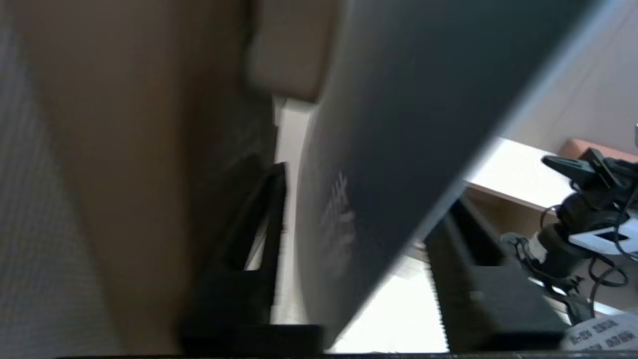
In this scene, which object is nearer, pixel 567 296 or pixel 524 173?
pixel 567 296

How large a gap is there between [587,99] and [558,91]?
4.36 inches

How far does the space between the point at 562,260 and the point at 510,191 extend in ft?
1.74

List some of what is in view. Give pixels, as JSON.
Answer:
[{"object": "sign", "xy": [380, 148]}]

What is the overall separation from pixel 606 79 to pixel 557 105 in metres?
0.16

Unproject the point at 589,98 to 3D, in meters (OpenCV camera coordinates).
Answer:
(1.026, -0.320, 1.213)

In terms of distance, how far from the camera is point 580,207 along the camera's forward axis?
0.53 meters

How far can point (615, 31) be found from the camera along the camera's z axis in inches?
42.82

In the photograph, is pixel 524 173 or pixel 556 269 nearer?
pixel 556 269

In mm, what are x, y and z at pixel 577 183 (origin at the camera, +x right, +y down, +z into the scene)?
(416, 0, 515)

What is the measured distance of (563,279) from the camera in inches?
23.25

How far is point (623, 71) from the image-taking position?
1.14 meters

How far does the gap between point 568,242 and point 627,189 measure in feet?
0.42

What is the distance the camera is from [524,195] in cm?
104.3

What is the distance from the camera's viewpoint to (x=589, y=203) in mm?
508

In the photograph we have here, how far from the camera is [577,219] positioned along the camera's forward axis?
20.90 inches

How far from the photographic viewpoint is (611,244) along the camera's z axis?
1.714 ft
